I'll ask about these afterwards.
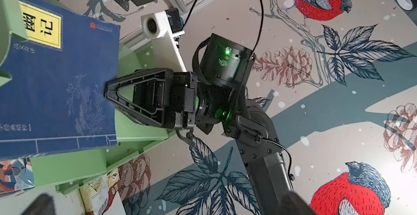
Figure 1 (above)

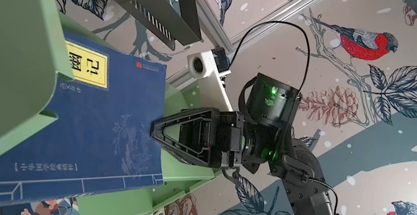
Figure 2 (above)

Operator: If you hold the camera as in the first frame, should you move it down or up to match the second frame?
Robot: up
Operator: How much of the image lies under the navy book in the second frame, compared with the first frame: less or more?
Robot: less
